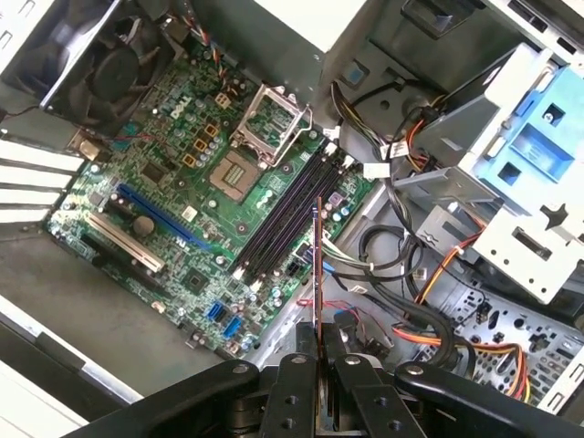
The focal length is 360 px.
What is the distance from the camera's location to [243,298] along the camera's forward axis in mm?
366

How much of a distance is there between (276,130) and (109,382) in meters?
0.256

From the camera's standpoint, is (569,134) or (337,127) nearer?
(569,134)

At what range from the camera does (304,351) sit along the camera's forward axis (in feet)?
0.417

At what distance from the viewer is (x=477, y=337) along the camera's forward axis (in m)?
0.324

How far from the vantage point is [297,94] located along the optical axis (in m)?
0.326

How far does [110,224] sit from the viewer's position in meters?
0.360

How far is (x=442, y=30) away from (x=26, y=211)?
37.1cm

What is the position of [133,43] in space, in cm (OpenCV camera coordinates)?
(-11.3, -12.8, 25.5)

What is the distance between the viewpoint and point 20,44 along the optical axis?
201 millimetres

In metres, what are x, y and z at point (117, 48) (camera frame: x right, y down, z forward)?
(-0.119, -0.118, 0.242)

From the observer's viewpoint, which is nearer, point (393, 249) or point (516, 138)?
point (516, 138)

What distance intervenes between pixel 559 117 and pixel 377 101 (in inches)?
7.21

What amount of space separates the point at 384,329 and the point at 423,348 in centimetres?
4.3

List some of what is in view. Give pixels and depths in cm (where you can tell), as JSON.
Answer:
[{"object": "ram", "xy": [318, 275]}, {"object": "fan", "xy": [114, 59], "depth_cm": 24.7}]

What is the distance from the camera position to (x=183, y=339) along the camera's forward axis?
0.356 m

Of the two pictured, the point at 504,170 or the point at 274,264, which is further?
the point at 274,264

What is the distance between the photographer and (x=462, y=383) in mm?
98
